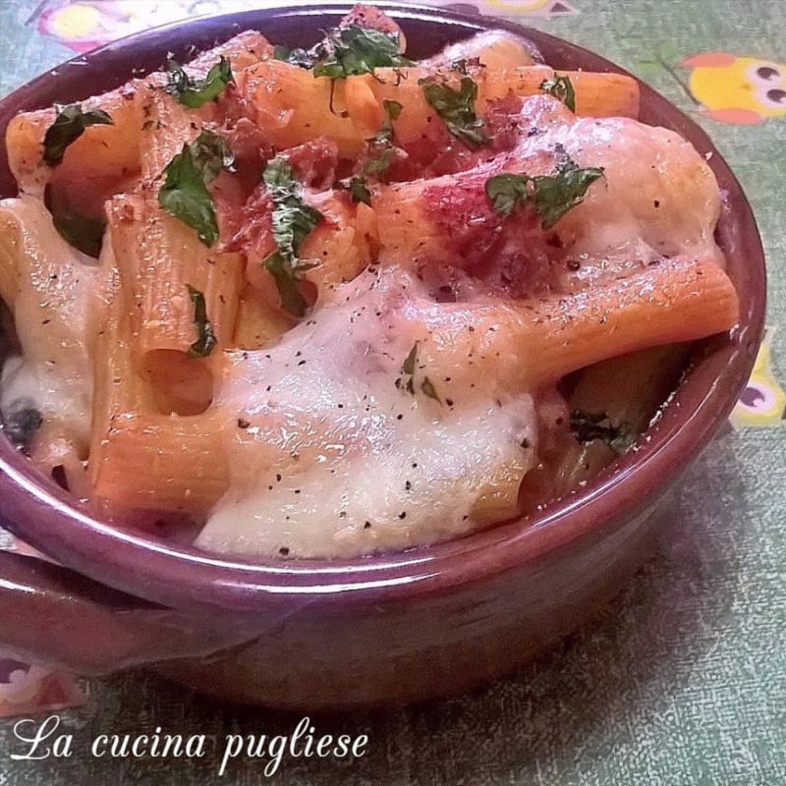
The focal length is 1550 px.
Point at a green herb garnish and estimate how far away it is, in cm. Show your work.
Pixel: (288, 233)
Edges: (282, 158), (292, 313)
Apparent span = √((292 − 282)² + (313 − 158)²) = 155 px
Actual span ≈ 2.8 cm
Depth = focal length × actual span / apparent span = 1550 × 2.8 / 155 = 28.0 cm
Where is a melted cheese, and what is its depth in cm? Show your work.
Pixel: (363, 438)
Edges: (233, 456), (533, 412)
Apparent span = √((533 − 233)² + (456 − 412)²) = 303 px
Actual span ≈ 5.2 cm
Depth = focal length × actual span / apparent span = 1550 × 5.2 / 303 = 26.6 cm
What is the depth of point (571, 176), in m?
0.282
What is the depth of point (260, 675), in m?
0.277
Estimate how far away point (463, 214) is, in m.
0.281
